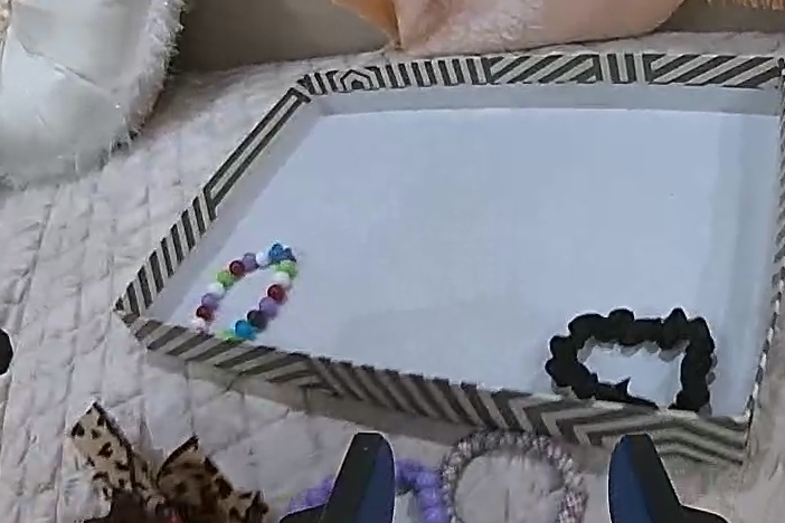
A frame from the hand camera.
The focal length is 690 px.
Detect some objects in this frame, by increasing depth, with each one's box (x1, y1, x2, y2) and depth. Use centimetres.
1. black scrunchie: [545, 308, 715, 413], 27.4 cm
2. colorful bead bracelet: [188, 243, 299, 342], 37.5 cm

